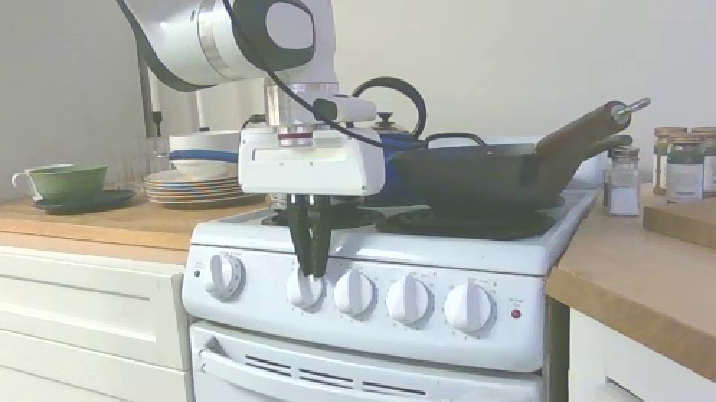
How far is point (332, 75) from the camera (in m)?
0.64
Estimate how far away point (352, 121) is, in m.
0.60
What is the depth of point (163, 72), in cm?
60.4
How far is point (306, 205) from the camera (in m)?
0.66
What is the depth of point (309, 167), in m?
0.65
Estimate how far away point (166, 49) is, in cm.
58.3
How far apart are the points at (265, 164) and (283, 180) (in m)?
0.03
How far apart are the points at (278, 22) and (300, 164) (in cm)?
16.9
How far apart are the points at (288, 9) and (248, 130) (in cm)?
19.9
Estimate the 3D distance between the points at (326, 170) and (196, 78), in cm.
16.7
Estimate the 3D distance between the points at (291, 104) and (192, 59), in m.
0.11
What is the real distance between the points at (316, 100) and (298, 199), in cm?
12.5
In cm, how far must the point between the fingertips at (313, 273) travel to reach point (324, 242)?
4.0
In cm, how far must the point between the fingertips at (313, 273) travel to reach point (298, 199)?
9.0
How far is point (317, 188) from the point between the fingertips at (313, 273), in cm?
11.0
